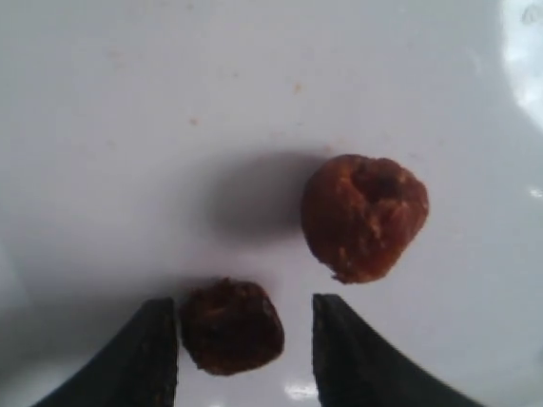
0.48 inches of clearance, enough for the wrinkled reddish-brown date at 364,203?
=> no
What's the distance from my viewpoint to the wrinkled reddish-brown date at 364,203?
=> The camera is 9.6 centimetres from the wrinkled reddish-brown date at 364,203.
